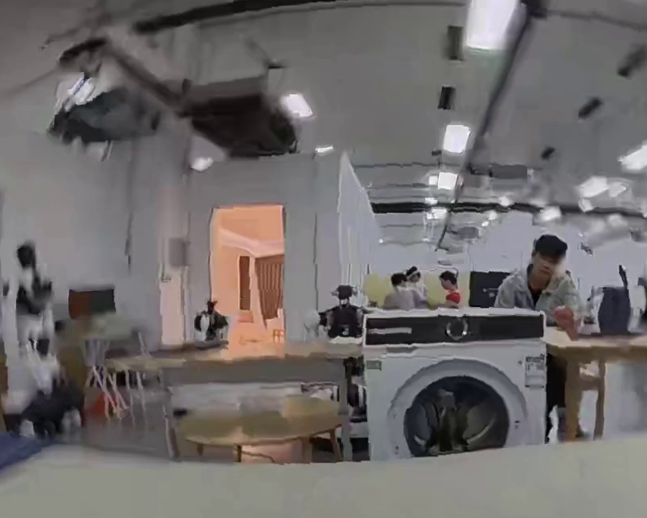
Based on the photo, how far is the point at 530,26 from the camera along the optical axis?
3.858 meters

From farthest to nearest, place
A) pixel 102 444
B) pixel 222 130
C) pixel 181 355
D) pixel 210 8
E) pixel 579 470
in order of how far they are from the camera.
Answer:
pixel 222 130, pixel 210 8, pixel 102 444, pixel 181 355, pixel 579 470

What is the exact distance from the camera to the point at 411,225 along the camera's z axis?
826.5 centimetres

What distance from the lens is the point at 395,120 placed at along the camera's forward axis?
29.128 feet

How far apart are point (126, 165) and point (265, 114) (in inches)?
87.32

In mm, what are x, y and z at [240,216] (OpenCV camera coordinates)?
(-1241, -652, 6782)

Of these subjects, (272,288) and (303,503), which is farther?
(272,288)

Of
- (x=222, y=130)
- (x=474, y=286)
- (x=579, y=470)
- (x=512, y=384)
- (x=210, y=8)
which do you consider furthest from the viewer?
(x=474, y=286)

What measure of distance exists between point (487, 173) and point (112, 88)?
652.2 centimetres

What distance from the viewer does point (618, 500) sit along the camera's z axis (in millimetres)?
508

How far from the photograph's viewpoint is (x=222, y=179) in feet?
22.268

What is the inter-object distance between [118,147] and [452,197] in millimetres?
5781

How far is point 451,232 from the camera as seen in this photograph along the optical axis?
26.779 ft

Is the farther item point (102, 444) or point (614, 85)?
point (614, 85)

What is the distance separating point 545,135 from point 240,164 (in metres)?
5.929

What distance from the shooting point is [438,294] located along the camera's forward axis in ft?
20.523

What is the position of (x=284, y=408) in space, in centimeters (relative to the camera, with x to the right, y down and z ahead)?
(-19.2, 66.5, 199.3)

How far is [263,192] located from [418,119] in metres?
3.872

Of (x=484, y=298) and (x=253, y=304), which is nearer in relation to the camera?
(x=253, y=304)

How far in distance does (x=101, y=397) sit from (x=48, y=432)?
1.085 m

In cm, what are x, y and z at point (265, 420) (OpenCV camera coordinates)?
(-25.8, 64.9, 180.8)

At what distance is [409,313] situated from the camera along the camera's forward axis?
139.5cm

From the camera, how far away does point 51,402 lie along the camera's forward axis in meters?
3.187
